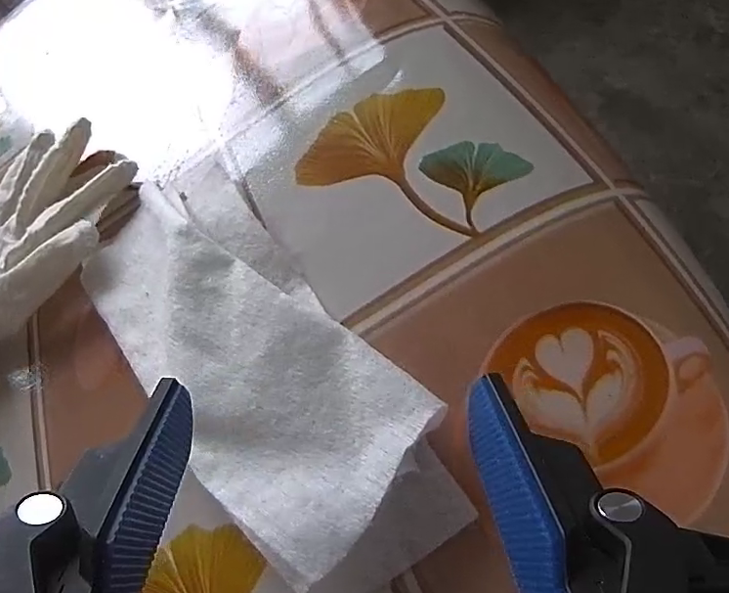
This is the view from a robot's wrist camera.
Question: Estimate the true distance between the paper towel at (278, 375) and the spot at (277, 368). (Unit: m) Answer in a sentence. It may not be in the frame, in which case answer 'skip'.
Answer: A straight line from the paper towel at (278, 375) to the spot at (277, 368) would be 0.002 m long.

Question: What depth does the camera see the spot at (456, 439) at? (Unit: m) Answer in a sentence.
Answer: Seen from the camera, the spot at (456, 439) lies at a depth of 0.132 m.

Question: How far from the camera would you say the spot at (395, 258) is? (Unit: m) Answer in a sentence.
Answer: The distance from the camera to the spot at (395, 258) is 0.161 m.

